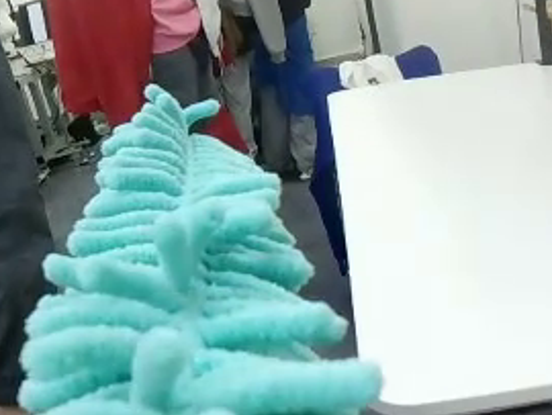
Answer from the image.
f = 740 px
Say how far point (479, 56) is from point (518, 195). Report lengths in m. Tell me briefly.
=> The direct distance between point (479, 56) and point (518, 195) works out to 2.785 metres.
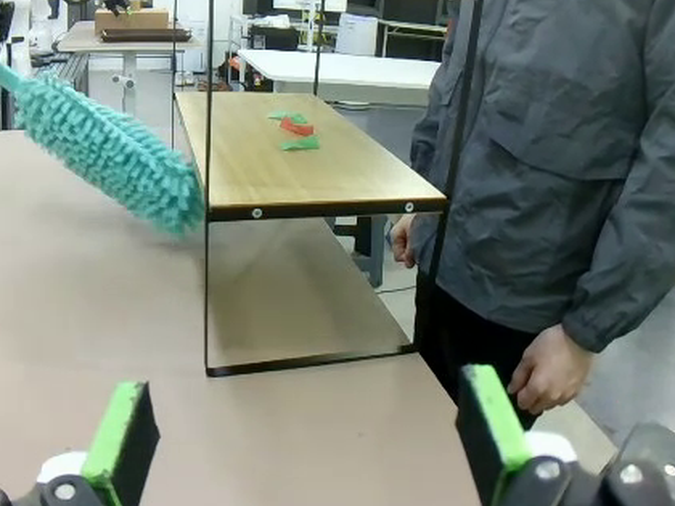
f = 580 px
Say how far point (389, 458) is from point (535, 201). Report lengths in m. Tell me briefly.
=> The direct distance between point (389, 458) and point (535, 201) works out to 0.314 metres.
